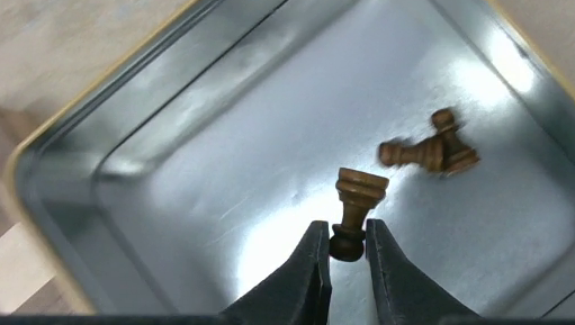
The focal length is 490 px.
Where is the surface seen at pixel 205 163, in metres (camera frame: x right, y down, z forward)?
(-0.038, 0.001, 0.237)

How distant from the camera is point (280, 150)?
22.9 centimetres

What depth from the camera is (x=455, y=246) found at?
206 mm

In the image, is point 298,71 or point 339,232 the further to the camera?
point 298,71

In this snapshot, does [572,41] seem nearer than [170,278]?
Yes

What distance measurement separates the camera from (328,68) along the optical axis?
22.6 cm

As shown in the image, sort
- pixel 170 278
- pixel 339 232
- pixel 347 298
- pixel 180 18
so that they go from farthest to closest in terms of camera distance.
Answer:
1. pixel 170 278
2. pixel 347 298
3. pixel 180 18
4. pixel 339 232

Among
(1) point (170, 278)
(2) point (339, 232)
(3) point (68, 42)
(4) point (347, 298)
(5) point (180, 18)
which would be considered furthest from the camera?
(3) point (68, 42)

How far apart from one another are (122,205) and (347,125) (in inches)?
4.51

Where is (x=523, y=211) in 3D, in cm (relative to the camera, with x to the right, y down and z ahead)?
(10.2, 2.1, 19.9)

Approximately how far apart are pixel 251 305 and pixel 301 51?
0.542 ft

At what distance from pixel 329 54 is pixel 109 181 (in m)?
0.121

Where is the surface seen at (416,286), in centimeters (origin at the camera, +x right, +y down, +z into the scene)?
(2.4, 2.3, 8.9)

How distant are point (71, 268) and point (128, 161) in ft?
0.220

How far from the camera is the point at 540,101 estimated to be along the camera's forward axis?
0.181 m

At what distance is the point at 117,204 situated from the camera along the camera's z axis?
24.6 cm

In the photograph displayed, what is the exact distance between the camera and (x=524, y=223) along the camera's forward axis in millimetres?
199

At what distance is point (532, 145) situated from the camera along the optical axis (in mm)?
200

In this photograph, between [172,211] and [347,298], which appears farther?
[172,211]

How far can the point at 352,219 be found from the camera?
0.141 m

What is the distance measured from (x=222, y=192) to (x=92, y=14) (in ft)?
0.373

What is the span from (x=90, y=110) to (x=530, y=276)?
0.637 ft

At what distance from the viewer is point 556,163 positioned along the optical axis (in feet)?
0.645
